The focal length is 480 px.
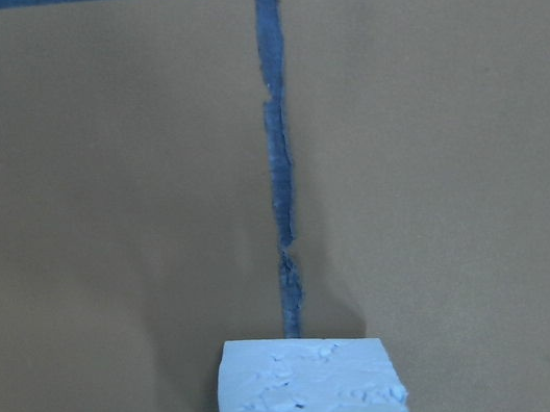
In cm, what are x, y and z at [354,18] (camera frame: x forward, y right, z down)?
(18.3, 3.0, -7.2)

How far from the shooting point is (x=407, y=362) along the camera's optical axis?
8.30 inches

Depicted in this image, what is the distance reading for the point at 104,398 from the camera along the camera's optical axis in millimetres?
211

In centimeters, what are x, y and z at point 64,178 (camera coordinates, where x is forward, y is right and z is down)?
(19.2, -8.4, -1.1)

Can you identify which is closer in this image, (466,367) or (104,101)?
(104,101)

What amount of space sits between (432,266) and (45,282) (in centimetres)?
16.0

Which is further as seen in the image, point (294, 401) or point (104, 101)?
point (104, 101)

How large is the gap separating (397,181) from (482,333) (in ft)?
0.253

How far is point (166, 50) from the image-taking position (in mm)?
184

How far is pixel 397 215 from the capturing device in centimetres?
19.8

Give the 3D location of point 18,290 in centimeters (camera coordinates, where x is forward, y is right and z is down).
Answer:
(20.1, -10.6, 3.5)

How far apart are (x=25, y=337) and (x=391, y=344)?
6.09 inches

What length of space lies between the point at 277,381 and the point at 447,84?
128mm

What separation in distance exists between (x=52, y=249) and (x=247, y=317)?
3.33 inches

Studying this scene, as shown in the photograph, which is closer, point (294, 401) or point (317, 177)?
point (294, 401)

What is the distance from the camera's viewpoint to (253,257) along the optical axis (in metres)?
0.200

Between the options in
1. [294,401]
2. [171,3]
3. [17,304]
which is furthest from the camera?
[17,304]

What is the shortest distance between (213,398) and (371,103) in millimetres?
142

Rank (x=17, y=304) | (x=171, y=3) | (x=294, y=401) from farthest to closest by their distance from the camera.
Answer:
(x=17, y=304), (x=171, y=3), (x=294, y=401)

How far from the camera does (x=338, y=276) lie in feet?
0.665

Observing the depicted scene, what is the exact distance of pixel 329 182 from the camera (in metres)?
0.195

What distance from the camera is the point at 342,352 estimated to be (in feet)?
0.567

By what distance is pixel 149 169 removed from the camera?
0.192 metres
